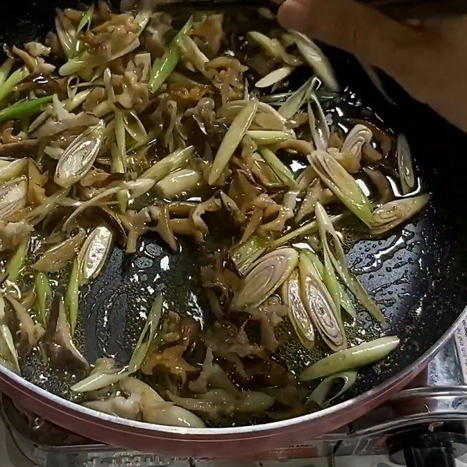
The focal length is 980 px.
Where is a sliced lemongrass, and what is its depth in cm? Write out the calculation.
Position in the image: (341, 264)
Endpoints: (315, 206), (381, 323)
Apparent size = sqrt((381 - 315)^2 + (323 - 206)^2) = 134 px
Actual size: about 5.7 cm
Distance from the camera = focal length * actual size / apparent size = 980 * 5.7 / 134 = 41.7 cm
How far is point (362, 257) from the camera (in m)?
0.425
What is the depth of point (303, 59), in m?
0.471
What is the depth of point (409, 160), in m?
0.449
